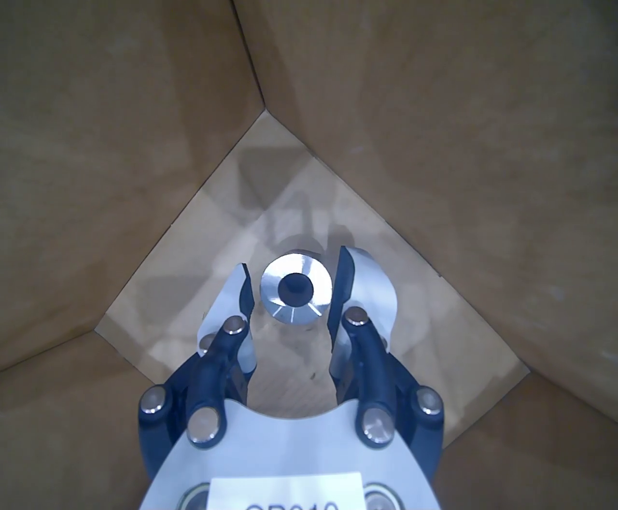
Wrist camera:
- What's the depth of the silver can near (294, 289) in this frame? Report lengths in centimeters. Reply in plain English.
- From the viewpoint of this photo, the silver can near (294, 289) is 12.3cm away.
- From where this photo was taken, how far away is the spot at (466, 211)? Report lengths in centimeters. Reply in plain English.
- The spot at (466, 211) has a depth from the camera of 8.4cm.
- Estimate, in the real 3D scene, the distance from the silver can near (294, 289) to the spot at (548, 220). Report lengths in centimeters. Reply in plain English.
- In the real scene, the silver can near (294, 289) and the spot at (548, 220) are separated by 10.0cm, point to point.
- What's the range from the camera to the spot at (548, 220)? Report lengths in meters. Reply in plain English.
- The spot at (548, 220) is at a depth of 0.056m.
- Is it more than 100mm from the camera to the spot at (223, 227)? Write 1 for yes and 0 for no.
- 1
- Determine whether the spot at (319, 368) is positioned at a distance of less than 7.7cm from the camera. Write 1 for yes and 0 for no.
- 0
